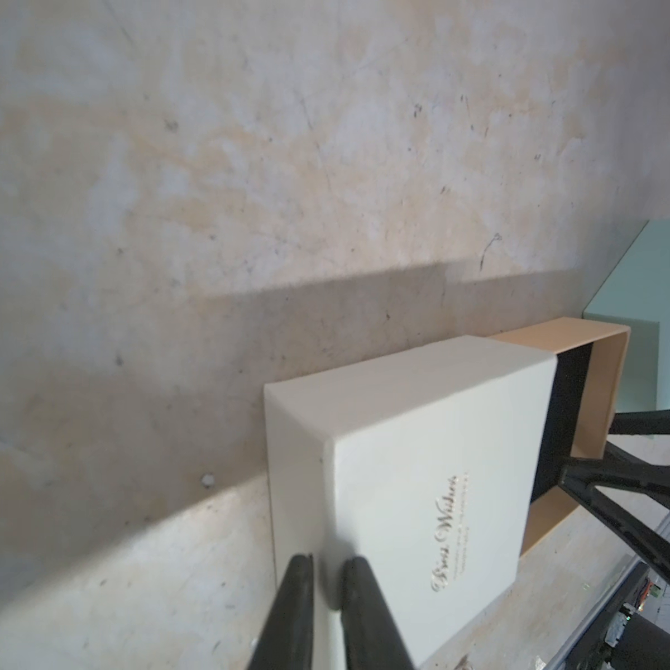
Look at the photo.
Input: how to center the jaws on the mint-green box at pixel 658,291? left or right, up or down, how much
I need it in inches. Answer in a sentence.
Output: Move the gripper 7.1 inches right and 1.1 inches up.
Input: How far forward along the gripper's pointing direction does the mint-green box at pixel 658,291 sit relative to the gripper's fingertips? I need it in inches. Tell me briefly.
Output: Still 5.0 inches.
